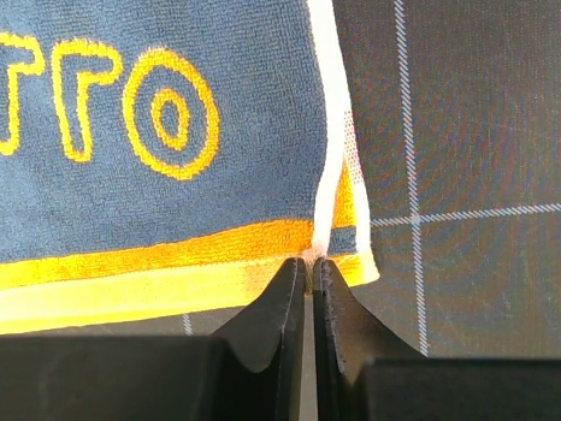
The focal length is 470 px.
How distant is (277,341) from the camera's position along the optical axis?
0.083 meters

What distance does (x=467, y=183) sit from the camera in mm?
175

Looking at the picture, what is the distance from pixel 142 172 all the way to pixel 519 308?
0.163 metres

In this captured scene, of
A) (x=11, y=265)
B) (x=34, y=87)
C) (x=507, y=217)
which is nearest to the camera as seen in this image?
(x=507, y=217)

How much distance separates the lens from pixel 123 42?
18.6cm

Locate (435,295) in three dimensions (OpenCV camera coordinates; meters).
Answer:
(0.064, 0.035, 0.189)

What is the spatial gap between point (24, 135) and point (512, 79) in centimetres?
19.4

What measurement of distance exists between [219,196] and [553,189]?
0.130 m

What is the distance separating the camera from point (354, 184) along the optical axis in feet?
0.599

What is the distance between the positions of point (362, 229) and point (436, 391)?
15.4 cm

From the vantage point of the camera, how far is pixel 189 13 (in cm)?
17.8

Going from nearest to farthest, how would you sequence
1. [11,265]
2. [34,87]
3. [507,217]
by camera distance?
1. [507,217]
2. [34,87]
3. [11,265]

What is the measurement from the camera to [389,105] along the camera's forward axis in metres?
0.174

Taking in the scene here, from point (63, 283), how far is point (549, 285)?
0.689 feet

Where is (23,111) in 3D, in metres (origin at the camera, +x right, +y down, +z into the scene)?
(-0.105, -0.041, 0.201)

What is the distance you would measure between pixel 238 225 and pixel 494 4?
12.6cm

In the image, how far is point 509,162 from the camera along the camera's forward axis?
0.170m

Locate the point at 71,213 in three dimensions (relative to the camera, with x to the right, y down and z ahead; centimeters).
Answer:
(-9.0, 0.1, 21.0)

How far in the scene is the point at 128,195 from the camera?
20.1 cm

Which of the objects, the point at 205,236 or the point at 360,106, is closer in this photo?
the point at 360,106

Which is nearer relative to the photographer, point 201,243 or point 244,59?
point 244,59

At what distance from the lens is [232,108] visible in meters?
0.184

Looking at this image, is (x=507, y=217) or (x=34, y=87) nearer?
(x=507, y=217)
